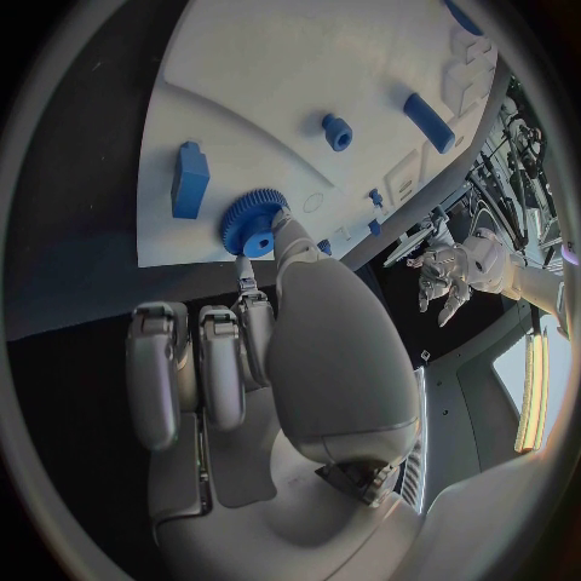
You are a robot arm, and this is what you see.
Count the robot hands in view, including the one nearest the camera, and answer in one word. Two
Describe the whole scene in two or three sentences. Jointed metallic fingers reach toward a toothed wheel on a pale board, where various other plastic-looking parts are spread out. The view is a round, distorted fisheye image with dark surroundings. Equipment and a bright light strip can be seen towards the right.
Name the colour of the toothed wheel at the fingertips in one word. Blue
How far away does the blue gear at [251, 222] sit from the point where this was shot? The estimated depth of the blue gear at [251, 222] from the camera is 11.3 cm.
